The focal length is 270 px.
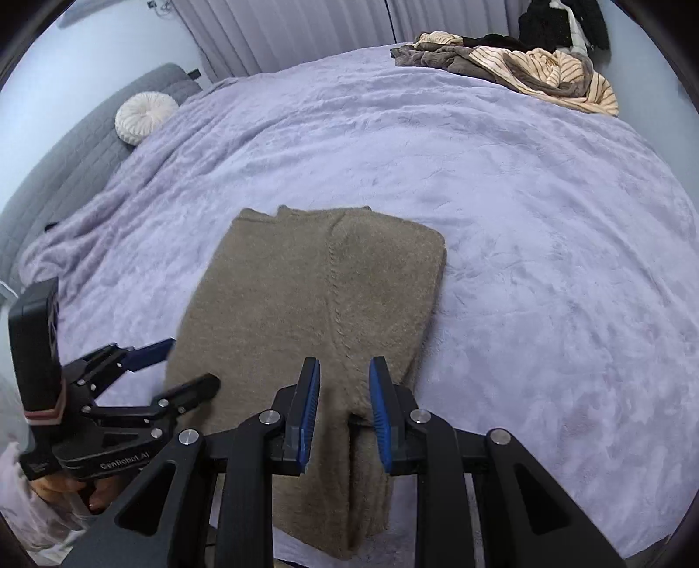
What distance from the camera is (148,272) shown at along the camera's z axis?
38.2cm

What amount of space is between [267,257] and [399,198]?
166mm

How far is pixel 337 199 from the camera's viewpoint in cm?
32.3

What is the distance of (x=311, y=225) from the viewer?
0.247 metres

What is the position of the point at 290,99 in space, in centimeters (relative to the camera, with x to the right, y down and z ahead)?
(-16.7, -62.8, 67.1)

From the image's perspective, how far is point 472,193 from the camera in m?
0.267

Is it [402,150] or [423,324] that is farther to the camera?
[402,150]

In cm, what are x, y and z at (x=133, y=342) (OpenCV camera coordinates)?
(-29.5, 6.4, 29.1)

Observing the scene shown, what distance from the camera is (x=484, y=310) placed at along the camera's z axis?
0.189 meters

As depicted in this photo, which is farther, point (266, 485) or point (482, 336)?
point (482, 336)

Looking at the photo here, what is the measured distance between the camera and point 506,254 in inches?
8.28

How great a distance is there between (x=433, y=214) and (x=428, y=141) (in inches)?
6.48

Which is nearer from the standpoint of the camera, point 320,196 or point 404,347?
point 404,347

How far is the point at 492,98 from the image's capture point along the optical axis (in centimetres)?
35.1

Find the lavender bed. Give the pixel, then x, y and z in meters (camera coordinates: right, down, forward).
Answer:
(546,262), at (0.187, -0.032, 0.192)

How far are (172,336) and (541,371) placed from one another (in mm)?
366

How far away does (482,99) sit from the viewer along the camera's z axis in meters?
0.356

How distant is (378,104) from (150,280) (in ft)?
1.800

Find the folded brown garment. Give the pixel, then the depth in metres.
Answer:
(315, 306), 0.185 metres
